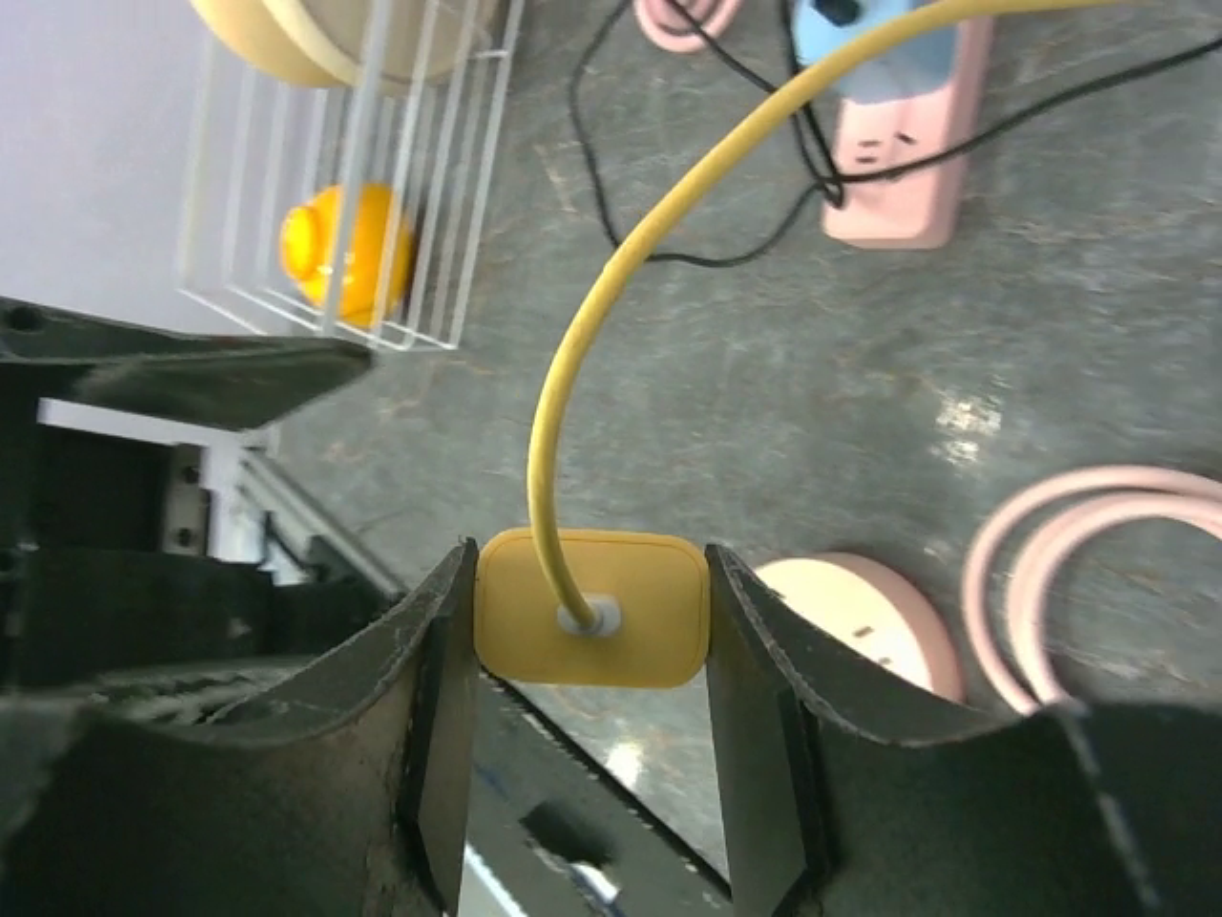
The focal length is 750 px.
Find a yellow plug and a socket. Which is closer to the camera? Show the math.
Yellow plug: pixel (642, 581), depth ≈ 13.3 cm
Socket: pixel (909, 211), depth ≈ 27.6 cm
Comparison: 13.3 < 27.6
Closer: yellow plug
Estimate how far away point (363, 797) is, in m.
0.070
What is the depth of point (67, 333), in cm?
17.9
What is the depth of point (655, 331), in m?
0.401
